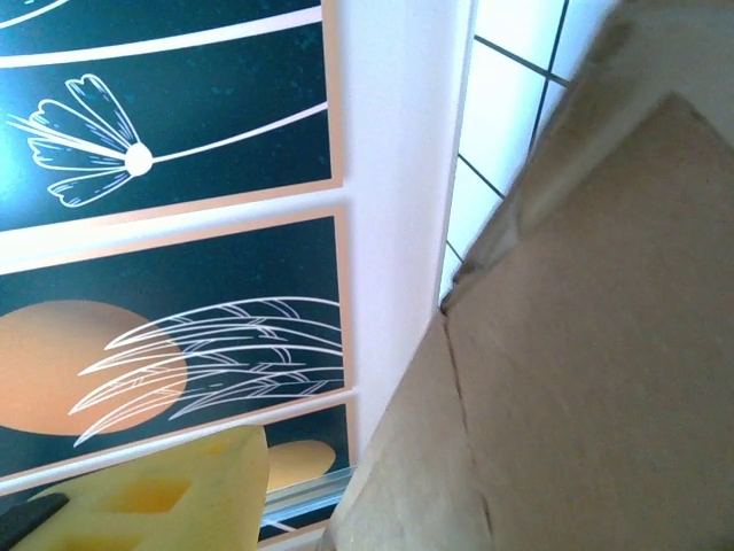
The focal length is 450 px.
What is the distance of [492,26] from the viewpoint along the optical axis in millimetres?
328

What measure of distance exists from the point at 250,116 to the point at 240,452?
35.6 cm

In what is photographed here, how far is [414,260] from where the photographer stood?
544 mm

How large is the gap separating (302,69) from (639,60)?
0.252 metres

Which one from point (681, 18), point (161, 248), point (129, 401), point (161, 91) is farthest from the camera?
point (129, 401)

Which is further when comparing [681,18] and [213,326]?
[213,326]

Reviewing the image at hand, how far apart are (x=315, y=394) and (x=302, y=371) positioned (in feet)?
0.208

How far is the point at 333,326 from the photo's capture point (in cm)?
58.2

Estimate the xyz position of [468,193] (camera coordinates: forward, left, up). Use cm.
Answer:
(41.7, -9.4, 8.0)

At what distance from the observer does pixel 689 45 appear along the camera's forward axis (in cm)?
19.4

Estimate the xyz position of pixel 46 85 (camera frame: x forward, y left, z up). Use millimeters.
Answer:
(325, 232, 141)

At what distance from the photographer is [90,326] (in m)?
0.471

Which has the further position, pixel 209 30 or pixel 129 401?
pixel 129 401

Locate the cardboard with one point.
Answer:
[598,344]

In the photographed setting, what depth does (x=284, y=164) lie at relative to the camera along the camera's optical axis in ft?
1.379

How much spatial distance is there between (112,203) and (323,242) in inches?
7.99

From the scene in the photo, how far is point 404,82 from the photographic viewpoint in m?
0.401

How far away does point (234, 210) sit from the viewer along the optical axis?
435mm
